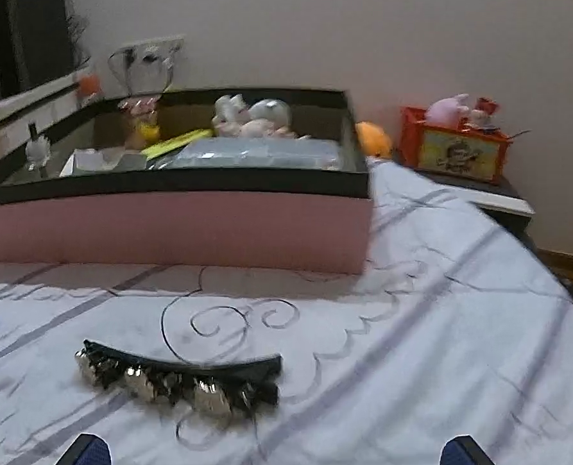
Operator: Give me the direct distance from the hair clip at (184, 378) to the surface at (70, 239).
Robot: About 5.2 in.
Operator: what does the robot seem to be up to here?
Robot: probably tidying small items into a box
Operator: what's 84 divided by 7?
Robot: it's 12
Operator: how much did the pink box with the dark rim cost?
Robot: i can't tell what the box cost just from a photo.
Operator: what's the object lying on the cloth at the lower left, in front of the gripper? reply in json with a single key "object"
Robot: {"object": "hair clip"}
